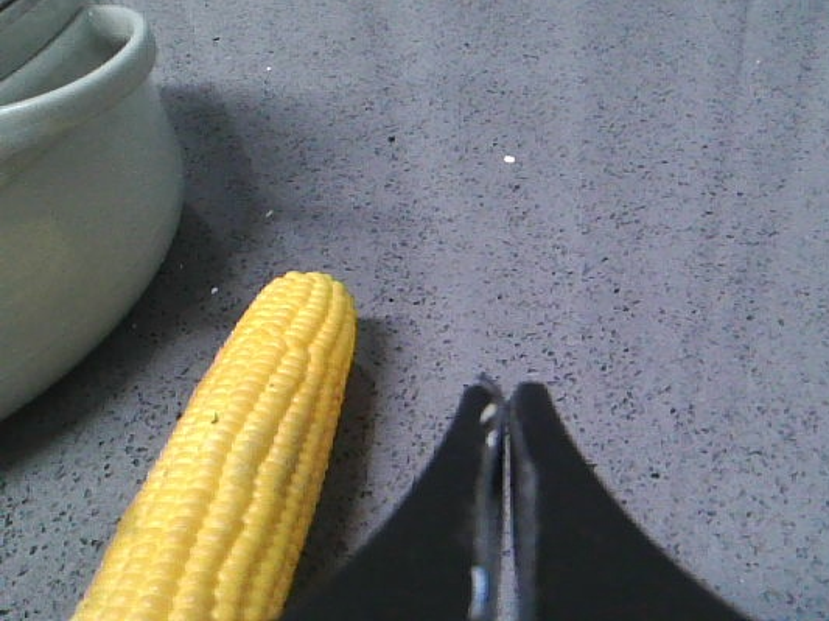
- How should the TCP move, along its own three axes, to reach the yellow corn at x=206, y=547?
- left: 0.075 metres, down: 0.071 metres and forward: 0.055 metres
